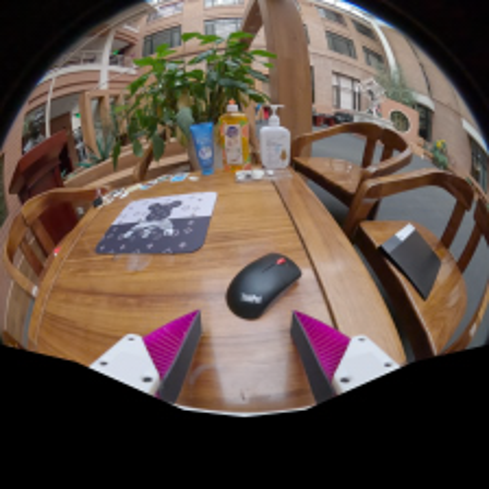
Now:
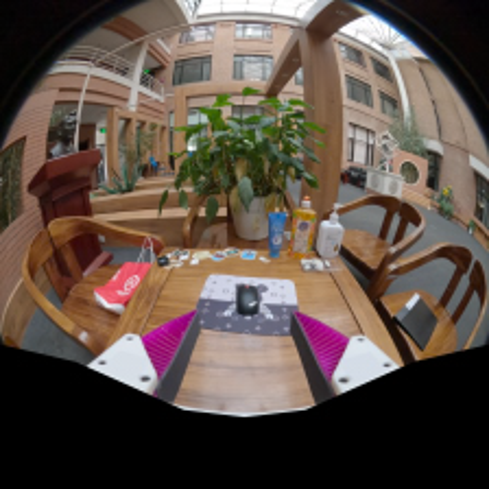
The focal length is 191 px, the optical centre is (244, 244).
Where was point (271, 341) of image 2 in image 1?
[159, 261]
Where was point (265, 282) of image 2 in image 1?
[182, 198]
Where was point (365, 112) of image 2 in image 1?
[348, 62]
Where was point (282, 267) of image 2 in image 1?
[211, 182]
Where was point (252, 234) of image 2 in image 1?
hidden
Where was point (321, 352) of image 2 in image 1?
on the gripper
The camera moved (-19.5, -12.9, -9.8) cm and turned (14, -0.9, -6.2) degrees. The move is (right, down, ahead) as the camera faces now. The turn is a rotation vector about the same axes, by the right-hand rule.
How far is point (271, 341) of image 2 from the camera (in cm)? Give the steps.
In image 1: (159, 261)
Lens distortion: too large to triangulate
Depth: about 36.9 cm
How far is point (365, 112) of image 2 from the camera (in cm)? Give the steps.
In image 1: (348, 62)
Lens distortion: too large to triangulate
Depth: about 514.1 cm
